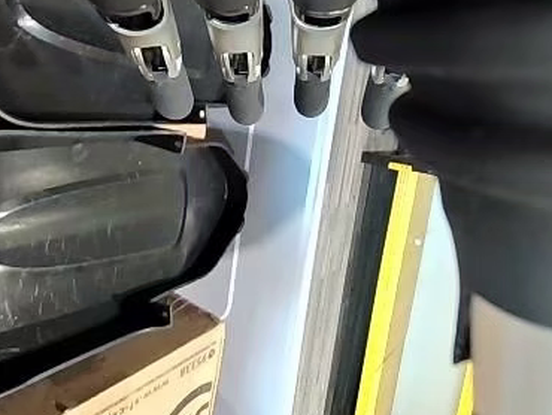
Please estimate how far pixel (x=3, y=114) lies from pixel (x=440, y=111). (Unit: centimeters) 23.4 cm.
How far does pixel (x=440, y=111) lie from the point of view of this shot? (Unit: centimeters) 6.1 cm.
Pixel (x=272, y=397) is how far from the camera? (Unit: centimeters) 45.1 cm.
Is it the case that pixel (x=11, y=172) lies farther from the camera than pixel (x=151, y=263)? No.
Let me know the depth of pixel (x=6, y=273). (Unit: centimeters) 26.6 cm.
